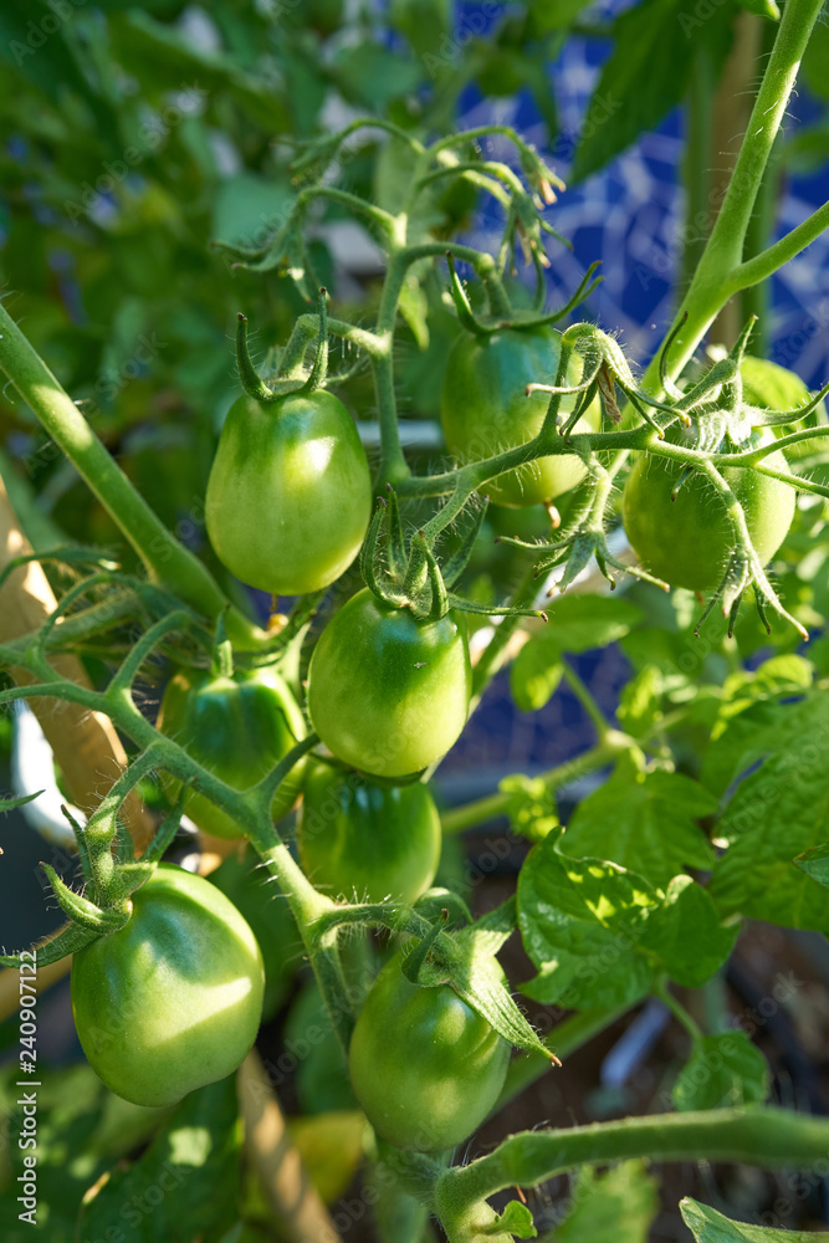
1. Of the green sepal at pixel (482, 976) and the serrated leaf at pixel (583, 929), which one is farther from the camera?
serrated leaf
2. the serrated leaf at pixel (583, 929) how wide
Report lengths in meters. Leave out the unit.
0.038
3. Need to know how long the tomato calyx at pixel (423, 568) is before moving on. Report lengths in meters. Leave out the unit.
0.046
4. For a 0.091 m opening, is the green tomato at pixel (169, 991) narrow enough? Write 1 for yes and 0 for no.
1
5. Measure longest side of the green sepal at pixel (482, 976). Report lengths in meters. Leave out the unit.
0.041
